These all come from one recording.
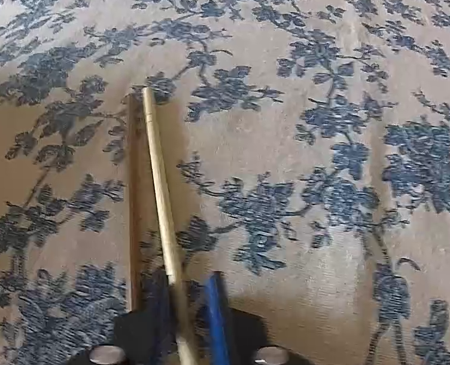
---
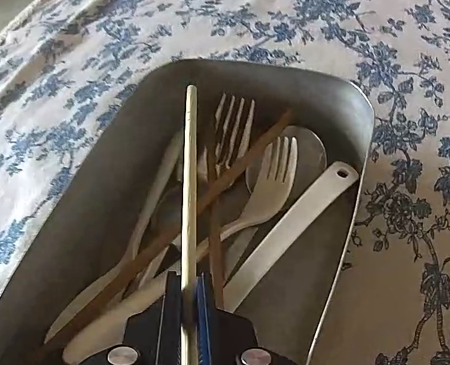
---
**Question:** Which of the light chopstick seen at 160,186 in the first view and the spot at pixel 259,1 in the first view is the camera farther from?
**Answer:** The spot at pixel 259,1 in the first view.

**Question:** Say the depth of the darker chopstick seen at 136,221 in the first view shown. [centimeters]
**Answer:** Approximately 14.6 cm.

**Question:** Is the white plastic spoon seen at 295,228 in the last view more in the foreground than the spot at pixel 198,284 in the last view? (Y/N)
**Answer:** N.

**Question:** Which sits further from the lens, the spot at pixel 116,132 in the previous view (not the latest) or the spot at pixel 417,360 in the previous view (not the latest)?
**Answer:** The spot at pixel 116,132 in the previous view (not the latest).

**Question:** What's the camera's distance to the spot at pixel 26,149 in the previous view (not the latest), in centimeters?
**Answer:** Approximately 16.8 cm.

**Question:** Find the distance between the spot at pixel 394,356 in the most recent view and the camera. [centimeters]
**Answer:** Approximately 14.1 cm.

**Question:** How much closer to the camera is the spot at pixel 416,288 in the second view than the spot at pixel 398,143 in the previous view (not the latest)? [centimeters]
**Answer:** 2.4 cm.

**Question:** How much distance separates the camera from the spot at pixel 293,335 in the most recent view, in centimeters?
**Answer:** Approximately 15.5 cm.

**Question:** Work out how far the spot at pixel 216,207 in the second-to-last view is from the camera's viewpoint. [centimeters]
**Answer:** Approximately 15.2 cm.

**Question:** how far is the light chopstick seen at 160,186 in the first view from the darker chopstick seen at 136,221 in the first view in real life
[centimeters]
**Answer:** Approximately 1.9 cm.

